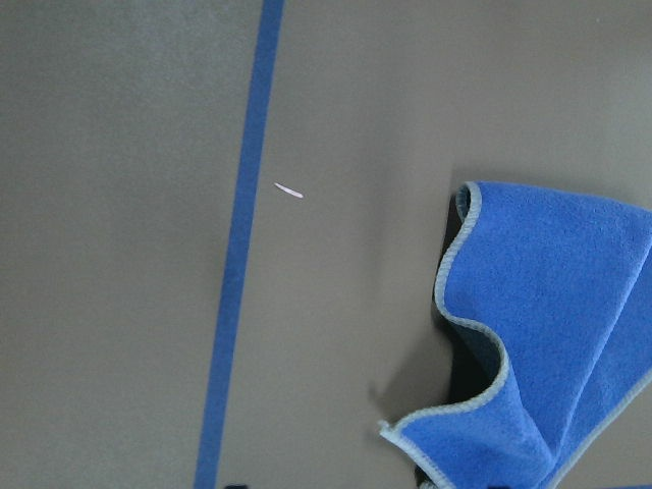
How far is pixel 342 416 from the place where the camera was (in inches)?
9.65

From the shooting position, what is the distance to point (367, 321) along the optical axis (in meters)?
0.249

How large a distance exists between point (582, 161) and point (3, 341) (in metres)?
0.327

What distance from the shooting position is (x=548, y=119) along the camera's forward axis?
0.946 feet

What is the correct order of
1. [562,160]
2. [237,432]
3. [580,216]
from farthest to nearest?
[562,160] > [580,216] > [237,432]

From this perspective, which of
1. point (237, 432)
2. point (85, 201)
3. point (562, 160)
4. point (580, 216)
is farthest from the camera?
point (562, 160)

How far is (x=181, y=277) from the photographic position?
217mm

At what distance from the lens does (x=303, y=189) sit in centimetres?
23.6

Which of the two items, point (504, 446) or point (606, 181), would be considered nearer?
point (504, 446)

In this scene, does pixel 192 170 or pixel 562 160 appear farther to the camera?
pixel 562 160

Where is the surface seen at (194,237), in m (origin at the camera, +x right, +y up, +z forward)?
(-0.062, 0.002, 0.219)

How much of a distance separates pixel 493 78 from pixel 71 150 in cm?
22.5

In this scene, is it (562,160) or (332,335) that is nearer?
(332,335)

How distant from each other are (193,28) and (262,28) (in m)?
0.033

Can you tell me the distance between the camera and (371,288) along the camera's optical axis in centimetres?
25.0

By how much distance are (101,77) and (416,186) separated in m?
0.162

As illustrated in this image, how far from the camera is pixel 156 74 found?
0.212 meters

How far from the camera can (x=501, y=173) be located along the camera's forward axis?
278 millimetres

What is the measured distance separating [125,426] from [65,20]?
178 mm

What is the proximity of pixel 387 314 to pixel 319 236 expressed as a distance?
0.057 meters

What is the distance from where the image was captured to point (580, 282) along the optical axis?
27.2 centimetres

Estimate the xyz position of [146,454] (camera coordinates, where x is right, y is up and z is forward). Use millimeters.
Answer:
(-82, -96, 213)

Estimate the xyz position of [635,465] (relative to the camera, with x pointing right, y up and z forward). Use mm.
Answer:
(211, -152, 320)
